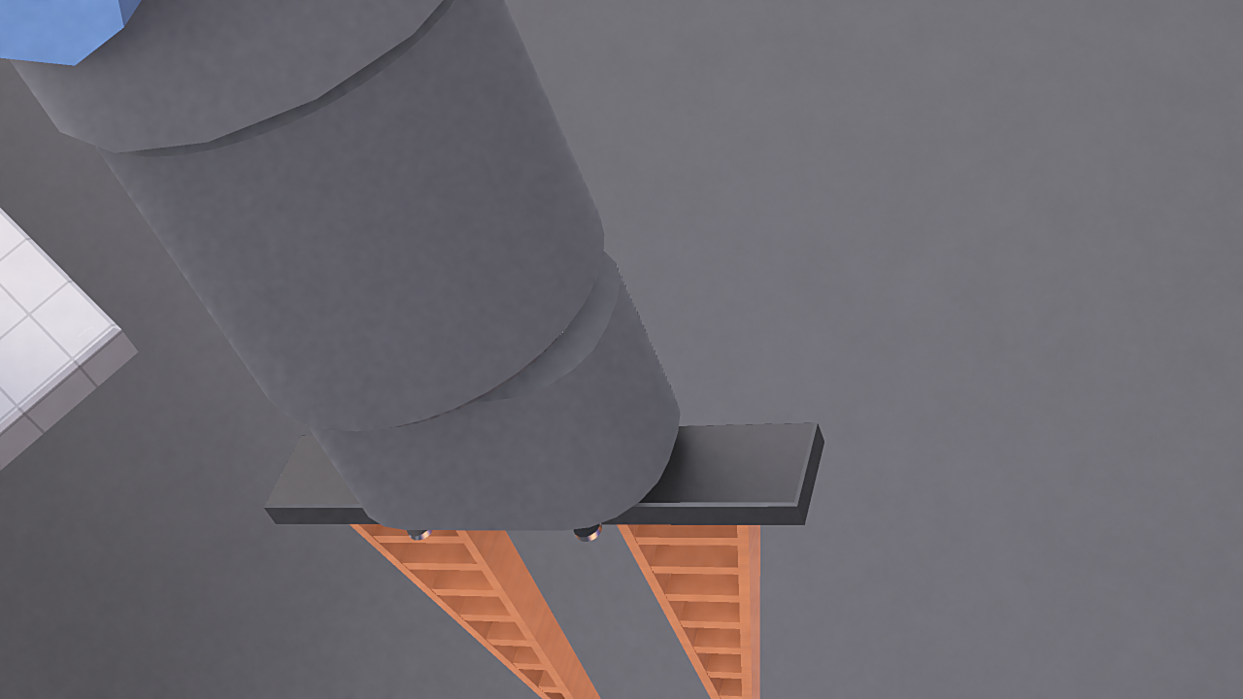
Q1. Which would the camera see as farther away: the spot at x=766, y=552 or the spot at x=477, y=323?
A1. The spot at x=766, y=552 lies farther out.

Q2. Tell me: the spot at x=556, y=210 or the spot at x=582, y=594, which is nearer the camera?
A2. The spot at x=556, y=210.

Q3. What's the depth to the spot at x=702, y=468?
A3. Approximately 0.9 ft.

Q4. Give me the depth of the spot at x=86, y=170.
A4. The spot at x=86, y=170 sits about 5.5 ft away.

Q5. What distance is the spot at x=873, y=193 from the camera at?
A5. The camera is 5.5 ft from the spot at x=873, y=193.

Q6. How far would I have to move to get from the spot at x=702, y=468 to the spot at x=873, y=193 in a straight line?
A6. I get 4.7 ft.

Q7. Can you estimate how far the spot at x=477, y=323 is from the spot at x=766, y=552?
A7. It comes to 4.3 ft.

